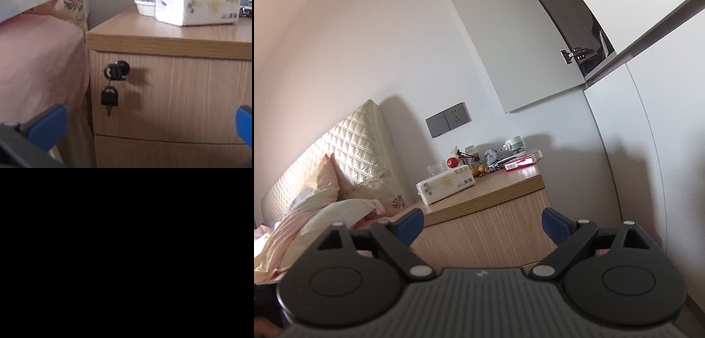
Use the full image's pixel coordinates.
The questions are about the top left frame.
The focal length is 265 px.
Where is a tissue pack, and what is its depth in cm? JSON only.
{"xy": [197, 11], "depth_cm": 42.9}
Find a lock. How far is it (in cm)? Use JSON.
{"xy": [117, 70], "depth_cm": 35.4}
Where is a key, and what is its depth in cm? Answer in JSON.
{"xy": [109, 96], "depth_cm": 36.1}
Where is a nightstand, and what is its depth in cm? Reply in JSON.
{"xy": [215, 37], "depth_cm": 35.9}
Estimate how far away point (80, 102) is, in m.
0.541
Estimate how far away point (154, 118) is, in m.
0.387
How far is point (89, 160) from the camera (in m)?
0.559
